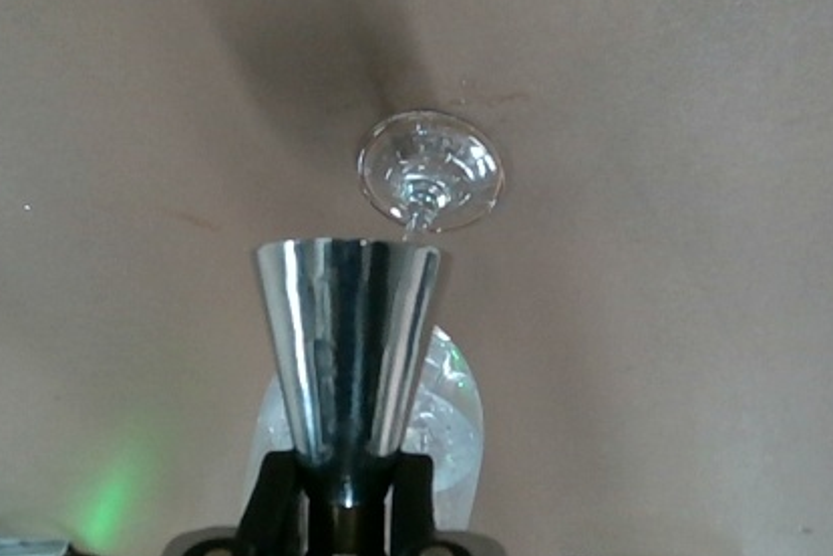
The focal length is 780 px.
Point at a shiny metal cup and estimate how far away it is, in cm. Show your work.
Pixel: (351, 301)
Edge pixels: (349, 240), (349, 506)
Size in the image = 506 − 240 = 266 px
True size ≈ 4.8 cm
Distance from the camera = focal length × true size ÷ size in the image = 780 × 4.8 ÷ 266 = 14.1 cm
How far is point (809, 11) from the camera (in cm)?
28.3
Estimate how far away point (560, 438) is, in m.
0.50
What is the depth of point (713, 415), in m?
0.46
